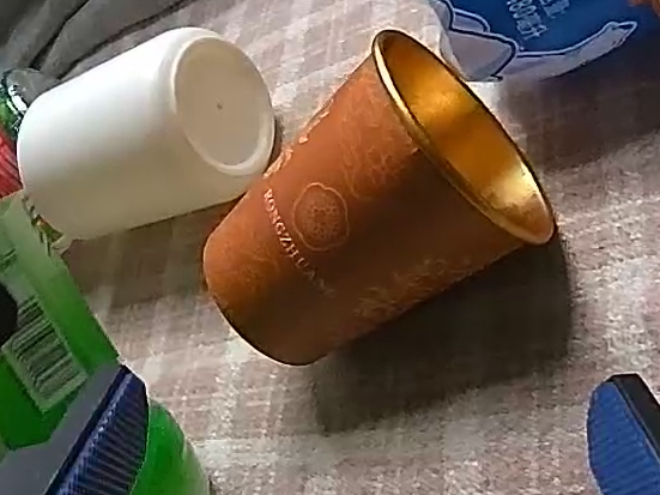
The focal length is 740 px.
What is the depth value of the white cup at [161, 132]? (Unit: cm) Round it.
Roughly 25cm from the viewpoint.
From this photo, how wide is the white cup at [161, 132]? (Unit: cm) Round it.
That'd be about 6cm.
